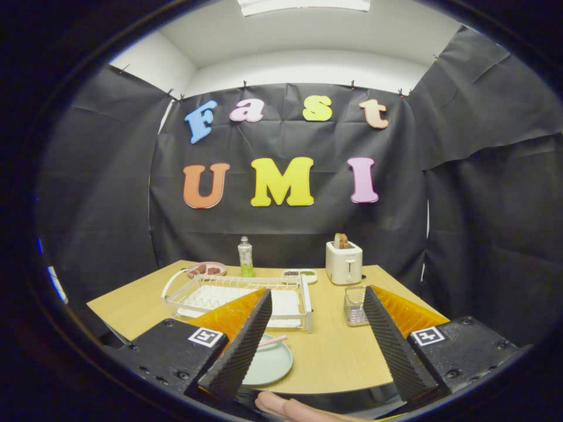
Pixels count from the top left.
Query: Find the distance between the light wooden table at <332, 351> and the camera.
Result: 29.0 cm
Query: Answer this for the image: the spot at <343, 264> closer to the camera than the spot at <293, 106>? Answer yes or no.
Result: Yes
Query: Estimate the real-world distance between the light wooden table at <332, 351> and the spot at <314, 259>.
Result: 71.3 cm
Query: Depth order question: does the spot at <456, 118> come after the spot at <431, 164> going away from the camera? Answer yes or no.
Result: No
Query: So how far away from us is the spot at <427, 190> in this picture?
Result: 92.3 cm
Query: Camera-to-spot at <314, 259> range?
Result: 99.6 cm
Query: Need depth of the spot at <210, 324> from the camera.
Result: 8.5 cm
